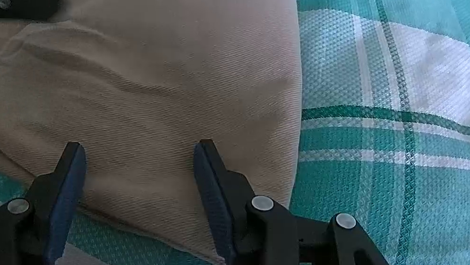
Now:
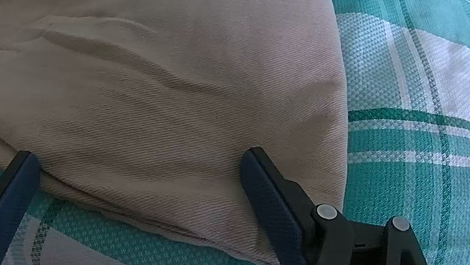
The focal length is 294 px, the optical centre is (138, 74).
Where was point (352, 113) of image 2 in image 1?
[307, 111]
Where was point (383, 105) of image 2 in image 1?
[342, 102]
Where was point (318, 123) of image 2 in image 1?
[267, 121]
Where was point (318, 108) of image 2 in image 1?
[267, 106]
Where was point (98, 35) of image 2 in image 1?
[67, 45]
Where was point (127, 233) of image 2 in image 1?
[81, 221]
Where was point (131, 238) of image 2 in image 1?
[85, 226]
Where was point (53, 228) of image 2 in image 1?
hidden
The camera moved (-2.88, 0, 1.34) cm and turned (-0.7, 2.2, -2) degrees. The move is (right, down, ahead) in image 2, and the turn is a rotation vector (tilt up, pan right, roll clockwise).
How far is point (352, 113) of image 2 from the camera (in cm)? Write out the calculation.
In image 1: (307, 111)
Lens distortion: too large to triangulate
Estimated depth ≈ 11.8 cm
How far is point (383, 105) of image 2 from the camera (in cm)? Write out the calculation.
In image 1: (342, 102)
Lens distortion: too large to triangulate
Estimated depth ≈ 11.2 cm
